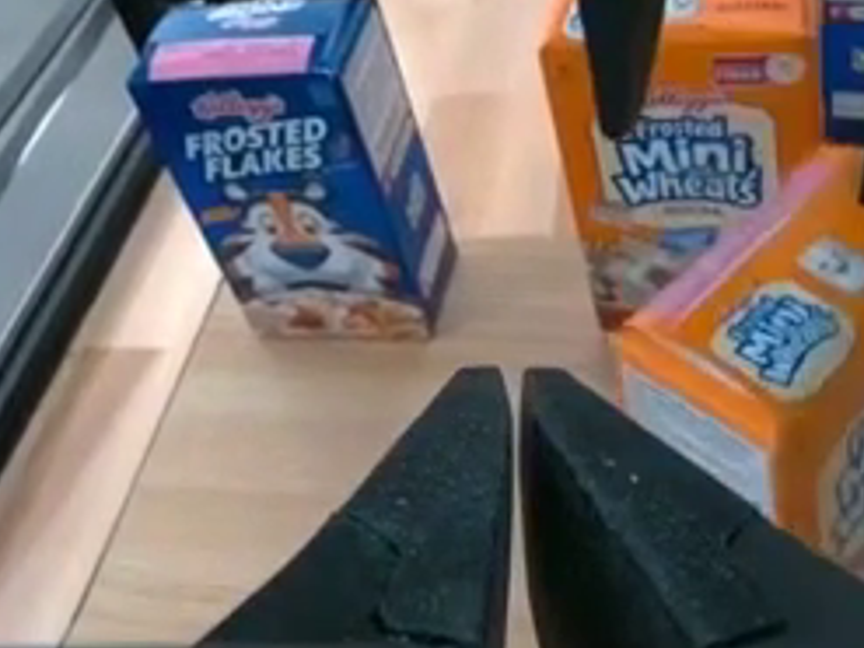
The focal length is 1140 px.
Sliding the small blue cardboard cereal box near (271,89) straight sideways out of the frame, which way is the longer trip, right or left?
=> Right.
Which image half, left or right, should the arm drop a lid in so it shares a side with the part of the small blue cardboard cereal box near (271,89)?
=> Left.
